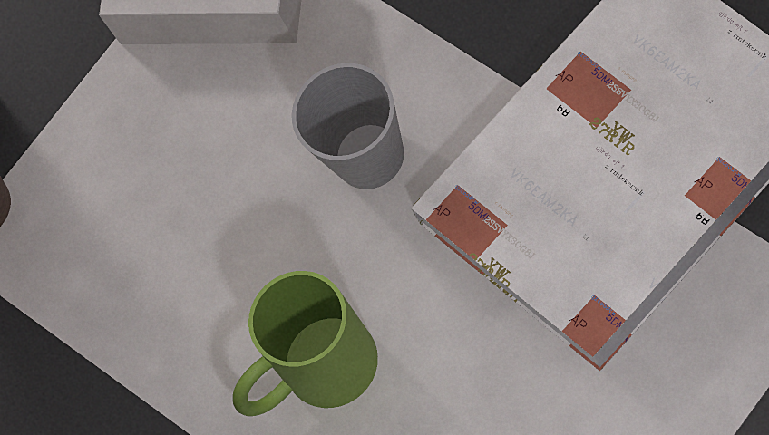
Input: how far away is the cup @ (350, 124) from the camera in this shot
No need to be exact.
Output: 1.9 meters from the camera.
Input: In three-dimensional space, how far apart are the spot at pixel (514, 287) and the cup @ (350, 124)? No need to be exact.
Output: Looks like 0.2 meters.
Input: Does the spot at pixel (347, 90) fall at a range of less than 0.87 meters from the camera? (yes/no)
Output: no
